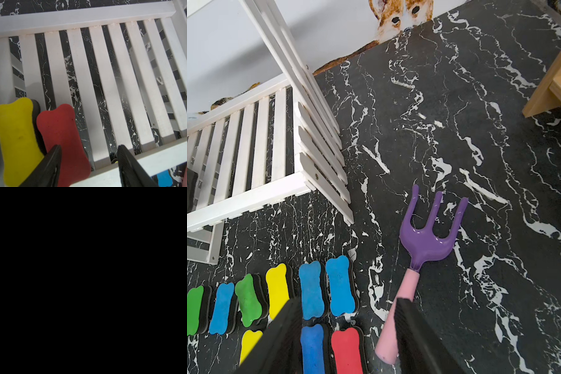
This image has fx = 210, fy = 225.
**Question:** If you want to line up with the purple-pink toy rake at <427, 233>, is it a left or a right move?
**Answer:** right

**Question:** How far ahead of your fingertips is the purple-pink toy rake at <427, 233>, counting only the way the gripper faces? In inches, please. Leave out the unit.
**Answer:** 6.9

